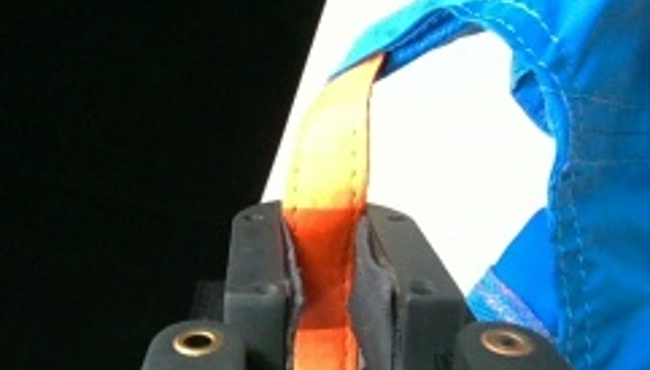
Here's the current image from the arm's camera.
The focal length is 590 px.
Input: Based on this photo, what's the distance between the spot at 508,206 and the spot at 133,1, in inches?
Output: ~35.5 inches
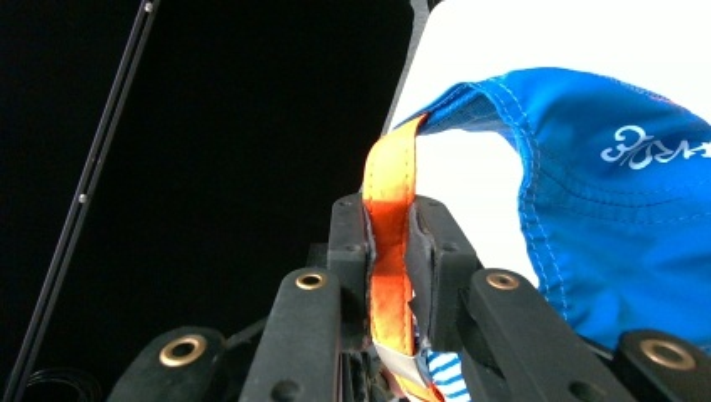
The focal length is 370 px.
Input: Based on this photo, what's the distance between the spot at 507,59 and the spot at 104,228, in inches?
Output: ~42.3 inches
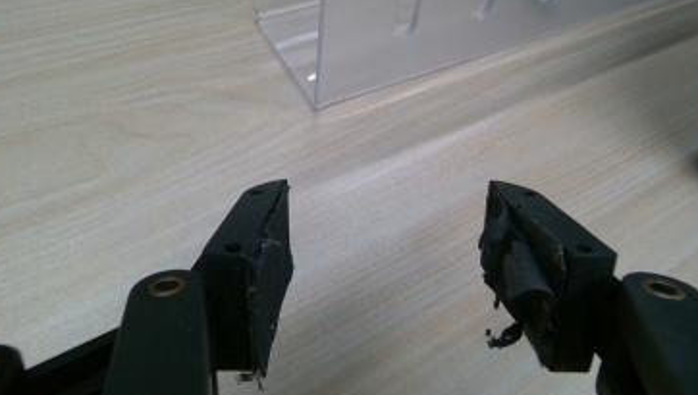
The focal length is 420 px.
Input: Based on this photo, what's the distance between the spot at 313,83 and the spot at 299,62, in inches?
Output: ~0.6 inches
